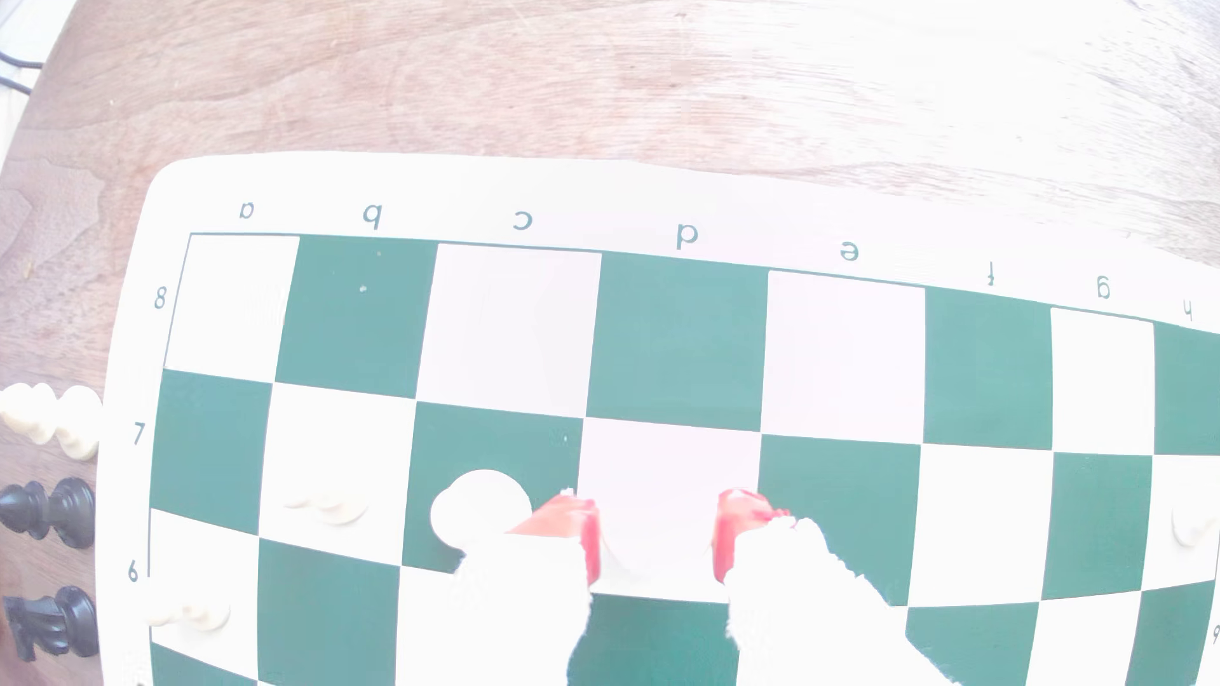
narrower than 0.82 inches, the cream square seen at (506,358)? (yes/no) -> No.
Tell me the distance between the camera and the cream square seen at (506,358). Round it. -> About 7 inches.
